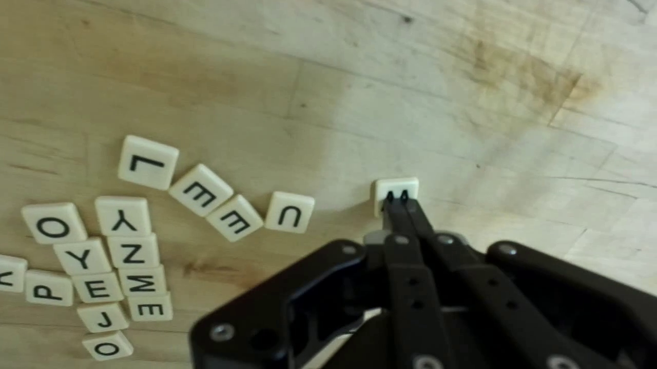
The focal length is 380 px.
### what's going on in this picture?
a black robotic gripper is over a light, worn wooden surface at a pale letter tile, with more letter tiles scattered to the left.

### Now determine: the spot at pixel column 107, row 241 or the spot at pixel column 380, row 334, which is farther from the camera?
spot at pixel column 107, row 241

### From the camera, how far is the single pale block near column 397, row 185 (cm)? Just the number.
16.7

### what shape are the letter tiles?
they're roughly square with slightly rounded corners.

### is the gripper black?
yes, it's black

